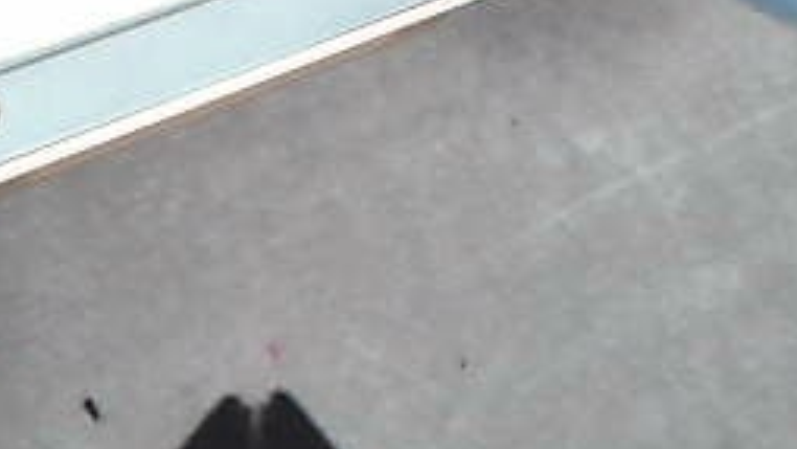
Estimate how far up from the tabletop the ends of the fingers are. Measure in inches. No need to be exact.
Around 7 inches.
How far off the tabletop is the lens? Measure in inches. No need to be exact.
Around 12 inches.
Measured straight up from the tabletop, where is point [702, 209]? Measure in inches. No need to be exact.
Around 0 inches.
